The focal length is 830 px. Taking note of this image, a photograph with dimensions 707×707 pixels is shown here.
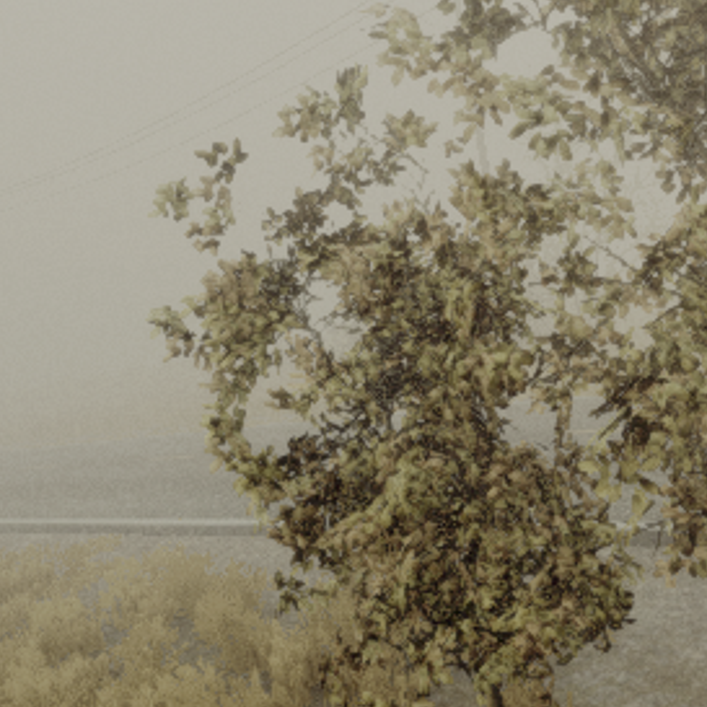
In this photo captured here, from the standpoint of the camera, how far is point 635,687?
574 centimetres

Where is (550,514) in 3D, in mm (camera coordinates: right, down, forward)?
(1026, 795, 4365)

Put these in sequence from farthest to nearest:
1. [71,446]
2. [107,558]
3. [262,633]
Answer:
1. [71,446]
2. [107,558]
3. [262,633]

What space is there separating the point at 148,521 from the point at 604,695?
352 inches

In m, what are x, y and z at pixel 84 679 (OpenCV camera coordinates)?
(-2.22, 2.66, 7.59)

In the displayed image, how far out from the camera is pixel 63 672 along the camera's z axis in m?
7.45

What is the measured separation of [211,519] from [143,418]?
63.5ft

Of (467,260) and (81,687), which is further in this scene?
(81,687)

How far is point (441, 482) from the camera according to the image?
4739 millimetres

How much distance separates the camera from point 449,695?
624 cm

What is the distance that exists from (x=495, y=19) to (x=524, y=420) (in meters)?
10.7

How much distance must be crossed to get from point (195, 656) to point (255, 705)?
83.1 inches

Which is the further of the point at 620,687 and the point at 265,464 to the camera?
the point at 620,687

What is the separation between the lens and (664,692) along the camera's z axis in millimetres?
5597

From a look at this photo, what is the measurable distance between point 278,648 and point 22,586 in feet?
19.2

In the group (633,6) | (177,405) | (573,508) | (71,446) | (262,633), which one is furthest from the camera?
(177,405)

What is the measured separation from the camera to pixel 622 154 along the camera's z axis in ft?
15.7

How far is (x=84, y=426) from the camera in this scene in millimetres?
30344

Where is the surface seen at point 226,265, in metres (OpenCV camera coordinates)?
(-0.62, -0.46, 4.15)

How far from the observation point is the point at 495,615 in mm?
4414

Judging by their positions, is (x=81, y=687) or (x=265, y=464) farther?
(x=81, y=687)

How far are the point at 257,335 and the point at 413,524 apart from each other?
4.38 ft
